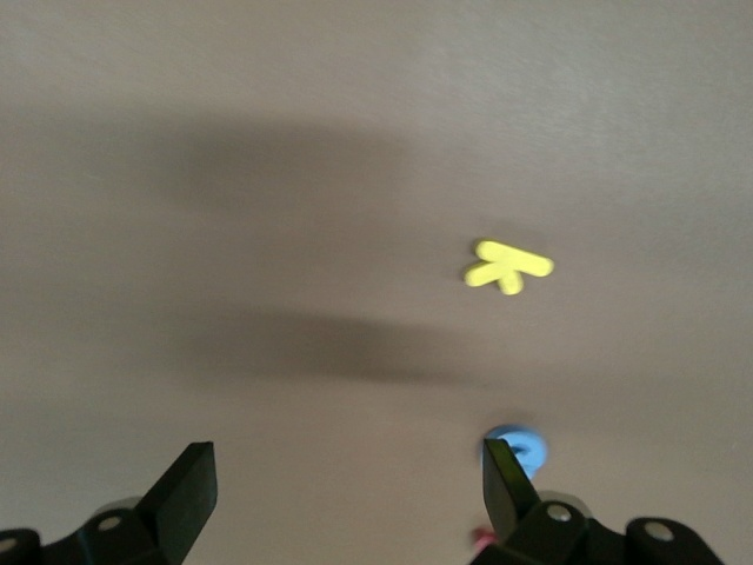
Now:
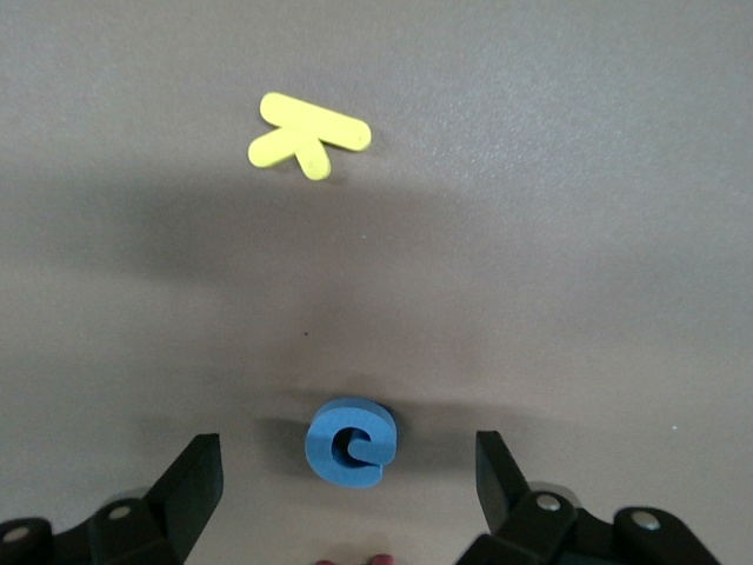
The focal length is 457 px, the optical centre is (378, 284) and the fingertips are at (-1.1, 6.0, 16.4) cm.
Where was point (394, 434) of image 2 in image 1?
[545, 451]
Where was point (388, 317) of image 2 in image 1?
[548, 377]
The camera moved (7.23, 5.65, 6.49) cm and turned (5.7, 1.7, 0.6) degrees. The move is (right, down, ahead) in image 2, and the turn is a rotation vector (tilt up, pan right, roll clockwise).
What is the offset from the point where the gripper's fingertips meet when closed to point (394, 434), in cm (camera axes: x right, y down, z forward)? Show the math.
Match in image 1: (545, 451)
Lens distortion: small
Without the rotation = (545, 451) rotated by (-5.7, -1.7, -0.6) degrees = (539, 501)
Disparity in x = 539 − 394 = 145 px
Pixels from centre = 539 − 378 = 161 px
Depth = (focal length × move right − pixels from centre × move ahead) / disparity = (457 × 7.23 − 161 × 6.49) / 145 = (3304.11 − 1044.89) / 145 = 2259.22 / 145 = 15.6 cm
Right of the camera = (x − centre x) × depth / focal length = (394 − 378) × 15.6 / 457 = 0.5 cm
Down from the camera = (y − centre y) × depth / focal length = (434 − 284) × 15.6 / 457 = 5.1 cm
Offset = (right, down, depth) − fingertips = (0.5, 5.1, 15.6) − (-1.1, 6.0, 16.4) = (1.6, -0.9, -0.8) cm
Would closing now pinch that exact spot? yes
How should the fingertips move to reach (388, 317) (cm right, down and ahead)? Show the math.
Match in image 1: (548, 377)
Lens distortion: small
Without the rotation = (548, 377) rotated by (-5.7, -1.7, -0.6) degrees = (538, 422)
Disparity in x = 538 − 388 = 150 px
Pixels from centre = 538 − 378 = 160 px
Depth = (focal length × move right − pixels from centre × move ahead) / disparity = (457 × 7.23 − 160 × 6.49) / 150 = (3304.11 − 1038.4) / 150 = 2265.71 / 150 = 15.1 cm
Right of the camera = (x − centre x) × depth / focal length = (388 − 378) × 15.1 / 457 = 0.3 cm
Down from the camera = (y − centre y) × depth / focal length = (317 − 284) × 15.1 / 457 = 1.1 cm
Offset = (right, down, depth) − fingertips = (0.3, 1.1, 15.1) − (-1.1, 6.0, 16.4) = (1.4, -4.9, -1.3) cm
Would closing now pinch that exact spot? no
